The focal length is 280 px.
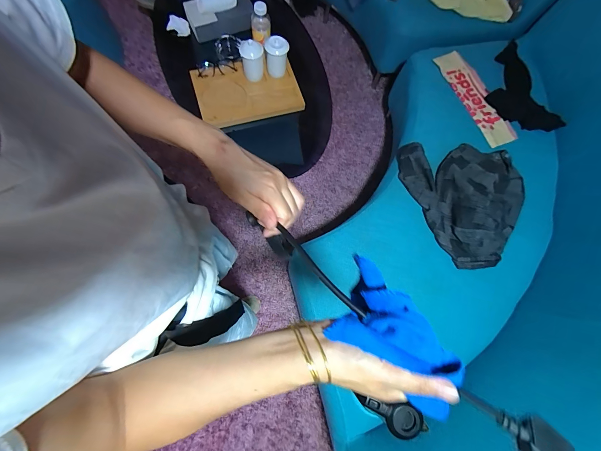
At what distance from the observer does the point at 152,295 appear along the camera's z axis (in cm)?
24.7

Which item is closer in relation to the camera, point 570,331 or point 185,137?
point 185,137

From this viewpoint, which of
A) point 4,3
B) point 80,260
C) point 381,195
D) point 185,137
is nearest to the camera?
point 80,260

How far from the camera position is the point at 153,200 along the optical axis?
0.820 feet

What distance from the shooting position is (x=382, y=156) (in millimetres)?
1608

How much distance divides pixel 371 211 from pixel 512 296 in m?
0.68

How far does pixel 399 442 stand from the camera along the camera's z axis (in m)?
0.74

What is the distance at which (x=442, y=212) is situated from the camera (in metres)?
0.99

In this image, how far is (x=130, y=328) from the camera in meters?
0.24

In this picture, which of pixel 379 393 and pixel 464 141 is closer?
pixel 379 393

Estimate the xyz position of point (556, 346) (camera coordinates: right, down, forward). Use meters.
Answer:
(0.666, 0.316, 0.732)

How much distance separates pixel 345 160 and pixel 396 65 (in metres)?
0.61

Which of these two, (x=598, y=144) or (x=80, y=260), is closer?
(x=80, y=260)

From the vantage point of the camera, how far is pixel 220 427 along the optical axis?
3.887ft

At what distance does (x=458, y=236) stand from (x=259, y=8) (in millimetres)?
1063

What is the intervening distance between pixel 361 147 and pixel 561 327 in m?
1.15

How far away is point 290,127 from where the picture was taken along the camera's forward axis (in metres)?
1.31

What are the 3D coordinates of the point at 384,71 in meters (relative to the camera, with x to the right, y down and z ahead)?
(0.492, -0.905, 1.648)

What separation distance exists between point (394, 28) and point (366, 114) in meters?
0.43

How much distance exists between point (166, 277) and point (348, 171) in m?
1.36

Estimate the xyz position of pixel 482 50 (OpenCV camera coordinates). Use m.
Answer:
(0.854, -0.822, 1.320)

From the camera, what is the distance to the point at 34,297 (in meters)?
0.16

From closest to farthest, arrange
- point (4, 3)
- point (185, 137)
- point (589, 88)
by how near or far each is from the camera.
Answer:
point (4, 3)
point (185, 137)
point (589, 88)
